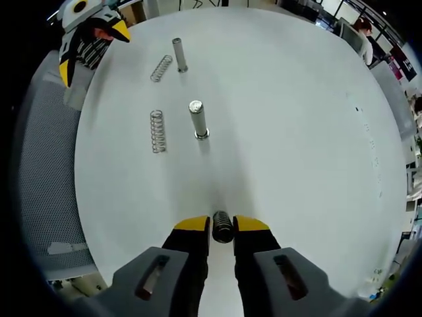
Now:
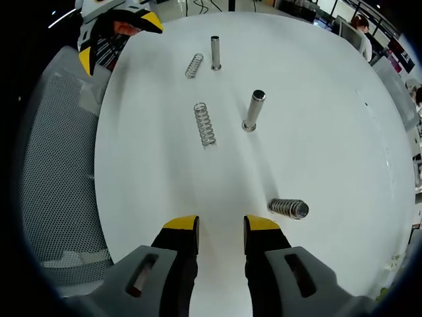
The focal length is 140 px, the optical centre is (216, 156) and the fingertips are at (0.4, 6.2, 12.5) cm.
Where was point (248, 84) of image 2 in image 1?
[213, 88]
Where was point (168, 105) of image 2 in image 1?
[132, 111]
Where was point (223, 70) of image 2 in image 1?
[189, 73]
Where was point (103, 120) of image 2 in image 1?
[82, 123]
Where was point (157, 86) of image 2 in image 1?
[126, 90]
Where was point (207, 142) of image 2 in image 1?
[157, 150]
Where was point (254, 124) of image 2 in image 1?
[205, 133]
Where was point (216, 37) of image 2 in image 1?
[178, 40]
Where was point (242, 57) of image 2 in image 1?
[215, 57]
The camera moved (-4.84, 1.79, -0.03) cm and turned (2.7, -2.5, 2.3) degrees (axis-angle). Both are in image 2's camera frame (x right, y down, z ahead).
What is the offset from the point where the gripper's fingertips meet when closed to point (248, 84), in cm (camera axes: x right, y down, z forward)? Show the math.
In image 1: (213, 88)
Lens distortion: too large to triangulate
Estimated depth ≈ 18.0 cm
Right of the camera ≈ 4.7 cm
Down from the camera ≈ -10.3 cm
From the fingertips = (right, down, depth) − fingertips = (4.7, -10.3, 18.0) − (0.4, 6.2, 12.5) = (4.3, -16.5, 5.5) cm
Between the fingers? no
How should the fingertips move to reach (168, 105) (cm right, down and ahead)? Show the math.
In image 1: (132, 111)
Lens distortion: too large to triangulate
Estimated depth ≈ 17.5 cm
Right of the camera ≈ -6.5 cm
Down from the camera ≈ -6.8 cm
From the fingertips = (right, down, depth) − fingertips = (-6.5, -6.8, 17.5) − (0.4, 6.2, 12.5) = (-6.9, -13.0, 5.0) cm
Between the fingers? no
